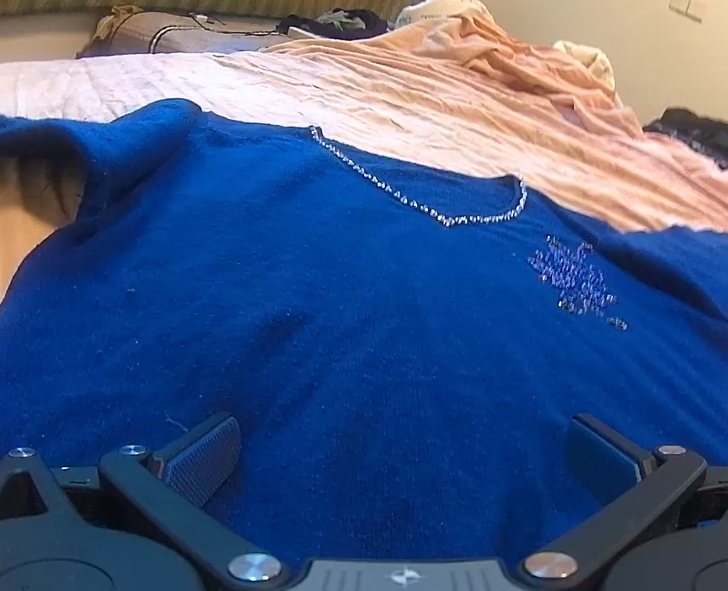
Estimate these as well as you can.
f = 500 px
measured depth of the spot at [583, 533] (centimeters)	6
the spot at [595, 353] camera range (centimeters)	23
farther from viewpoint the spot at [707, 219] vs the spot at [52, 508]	spot at [707, 219]
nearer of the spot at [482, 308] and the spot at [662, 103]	spot at [482, 308]
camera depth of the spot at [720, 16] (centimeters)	158
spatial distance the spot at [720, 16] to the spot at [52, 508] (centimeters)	257
